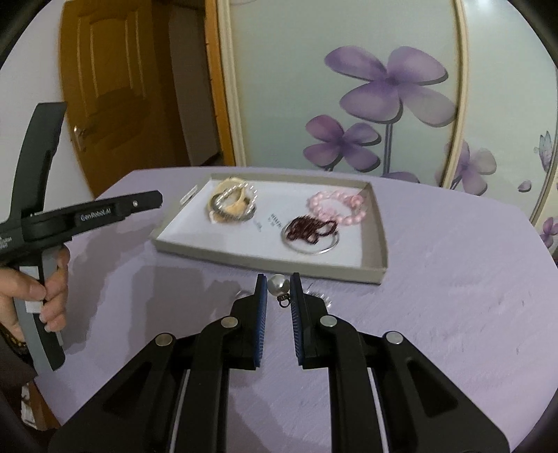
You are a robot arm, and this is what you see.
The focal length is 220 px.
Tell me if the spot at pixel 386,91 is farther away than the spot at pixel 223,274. Yes
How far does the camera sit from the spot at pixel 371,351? 6.1 centimetres
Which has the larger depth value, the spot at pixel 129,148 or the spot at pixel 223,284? The spot at pixel 129,148
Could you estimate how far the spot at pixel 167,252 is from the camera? 26.8 centimetres
